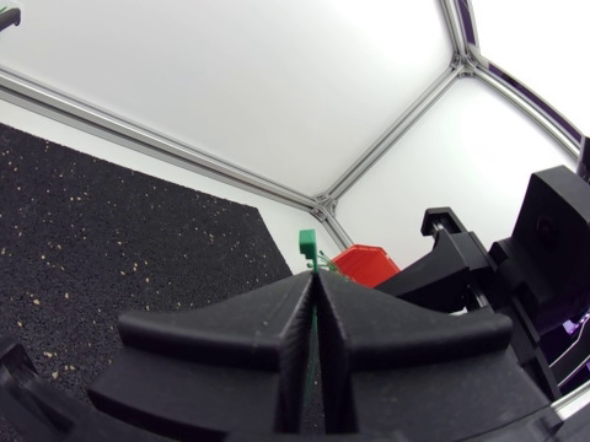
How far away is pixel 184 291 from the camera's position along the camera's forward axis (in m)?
0.33

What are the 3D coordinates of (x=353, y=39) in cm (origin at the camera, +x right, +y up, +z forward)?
(13.1, 42.0, 53.9)

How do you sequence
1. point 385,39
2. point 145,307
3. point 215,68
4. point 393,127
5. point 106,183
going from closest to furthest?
point 145,307, point 106,183, point 215,68, point 385,39, point 393,127

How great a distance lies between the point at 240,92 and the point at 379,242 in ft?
1.98

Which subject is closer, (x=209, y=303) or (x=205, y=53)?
(x=209, y=303)

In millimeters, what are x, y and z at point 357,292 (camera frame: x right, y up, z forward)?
(16, -19, 70)

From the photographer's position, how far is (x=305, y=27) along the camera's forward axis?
0.47 meters

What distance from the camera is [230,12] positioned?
38.4 cm

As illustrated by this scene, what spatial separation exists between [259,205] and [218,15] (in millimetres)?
456

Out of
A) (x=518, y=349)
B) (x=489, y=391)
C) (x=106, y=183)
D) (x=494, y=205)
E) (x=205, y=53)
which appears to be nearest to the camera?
(x=489, y=391)

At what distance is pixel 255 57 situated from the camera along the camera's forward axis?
1.579 feet

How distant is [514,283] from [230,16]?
53.8 cm

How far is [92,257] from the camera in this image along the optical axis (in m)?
0.25

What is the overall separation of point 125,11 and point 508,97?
1.02 meters

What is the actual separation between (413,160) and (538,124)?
452 millimetres

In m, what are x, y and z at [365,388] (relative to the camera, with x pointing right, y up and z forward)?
(0.010, -0.025, 0.035)

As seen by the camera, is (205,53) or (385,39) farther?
(385,39)

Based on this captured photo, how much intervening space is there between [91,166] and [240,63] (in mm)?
338

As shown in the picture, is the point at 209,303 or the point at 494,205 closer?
the point at 209,303

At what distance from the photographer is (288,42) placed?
19.09 inches

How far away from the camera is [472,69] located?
69.0 centimetres

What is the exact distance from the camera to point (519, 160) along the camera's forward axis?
612mm

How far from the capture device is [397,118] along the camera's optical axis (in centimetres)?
83.8
